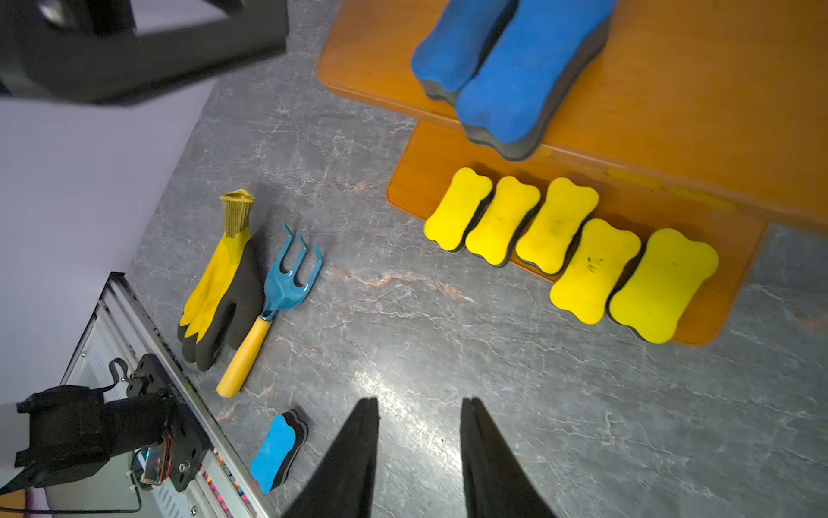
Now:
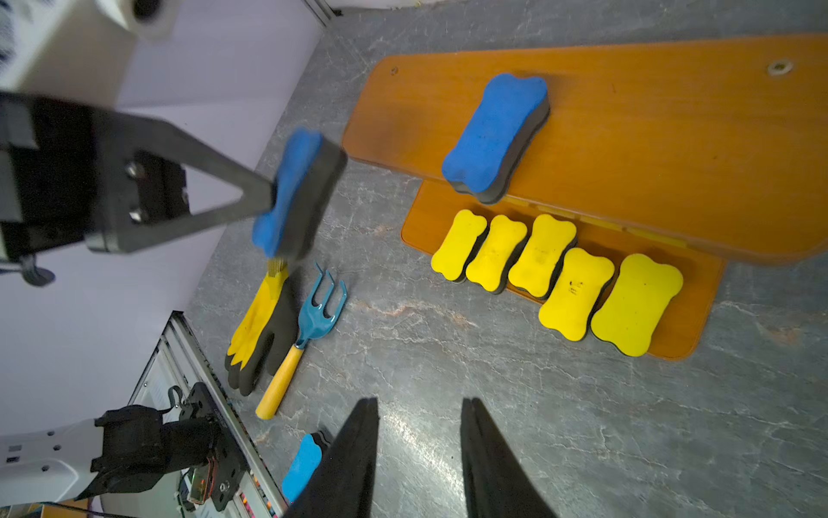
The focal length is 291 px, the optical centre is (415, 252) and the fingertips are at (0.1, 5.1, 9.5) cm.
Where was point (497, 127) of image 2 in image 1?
[540, 51]
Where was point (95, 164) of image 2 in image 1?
out of view
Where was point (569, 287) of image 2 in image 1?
[586, 264]
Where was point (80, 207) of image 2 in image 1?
out of view
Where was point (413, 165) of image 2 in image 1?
[417, 103]
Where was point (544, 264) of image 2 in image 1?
[560, 236]
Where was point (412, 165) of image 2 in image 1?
[416, 103]
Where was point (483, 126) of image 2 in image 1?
[520, 49]
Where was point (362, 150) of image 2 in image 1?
[346, 81]
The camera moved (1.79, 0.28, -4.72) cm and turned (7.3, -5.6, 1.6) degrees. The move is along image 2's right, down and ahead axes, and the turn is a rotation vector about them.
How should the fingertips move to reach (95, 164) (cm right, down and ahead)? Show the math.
Match in image 1: out of view, so can't triangulate
Depth: about 13.2 cm
Right of the camera: about -14.6 cm
Down from the camera: about -3.7 cm
Offset = (right, down, depth) - fingertips = (-14.6, -3.7, 13.2) - (0.1, 5.1, 9.5) = (-14.7, -8.8, 3.7) cm
Between the fingers? no
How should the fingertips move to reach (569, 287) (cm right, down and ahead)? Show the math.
Match in image 1: (586, 264)
Lens distortion: small
Without the rotation = (586, 264) rotated by (-7.3, 5.6, -1.6) degrees = (630, 298)
Shift in x = 630 - 569 = 61 px
Pixels from centre = 630 - 415 = 215 px
Depth = (focal length * move right - pixels from centre * move ahead) / shift = (291 * 1.79 - 215 * (-4.72)) / 61 = (520.89 - (-1014.8)) / 61 = 1535.69 / 61 = 25.2 cm
Right of the camera = (x - centre x) * depth / focal length = (569 - 415) * 25.2 / 291 = 13.3 cm
Down from the camera = (y - centre y) * depth / focal length = (287 - 252) * 25.2 / 291 = 3.0 cm
Offset = (right, down, depth) - fingertips = (13.3, 3.0, 25.2) - (0.1, 5.1, 9.5) = (13.2, -2.1, 15.7) cm
Between the fingers? no
